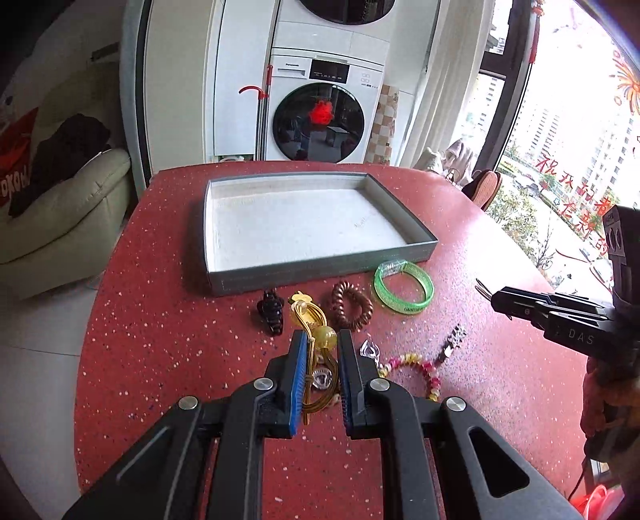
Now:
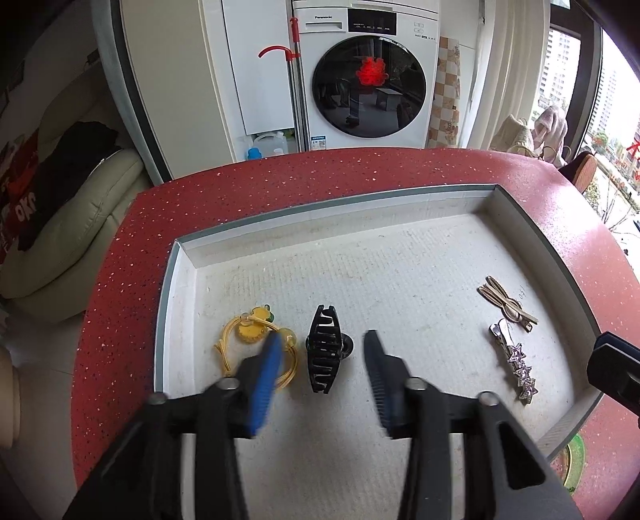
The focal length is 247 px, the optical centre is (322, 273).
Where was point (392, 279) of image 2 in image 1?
[304, 205]
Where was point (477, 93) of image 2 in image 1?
[408, 132]
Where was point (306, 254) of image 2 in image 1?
[267, 196]
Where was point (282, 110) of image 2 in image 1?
[247, 139]
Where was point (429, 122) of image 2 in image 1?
[364, 156]
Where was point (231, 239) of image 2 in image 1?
[235, 185]
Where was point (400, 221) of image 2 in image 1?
[312, 188]
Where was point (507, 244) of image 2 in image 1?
[371, 200]
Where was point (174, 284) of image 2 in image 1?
[209, 195]
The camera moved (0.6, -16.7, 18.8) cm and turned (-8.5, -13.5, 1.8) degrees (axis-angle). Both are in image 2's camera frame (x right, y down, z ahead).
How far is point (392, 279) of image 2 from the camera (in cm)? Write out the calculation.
Same point in image 1: (304, 205)
Lens distortion: small
With the camera's turn undone = (304, 205) rotated by (8.5, 13.5, -1.8) degrees = (360, 162)
Parallax in y = 162 - 279 = -117 px
Pixels from centre = 162 - 273 = -111 px
Depth = (focal length * move down - pixels from centre * move ahead) / parallax = (247 * (-16.7) - (-111) * 18.8) / (-117) = (-4124.9 - (-2086.8)) / (-117) = -2038.1 / (-117) = 17.4 cm
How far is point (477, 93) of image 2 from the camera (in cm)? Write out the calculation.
Same point in image 1: (408, 132)
Lens distortion: too large to triangulate
Estimated depth: about 86.8 cm
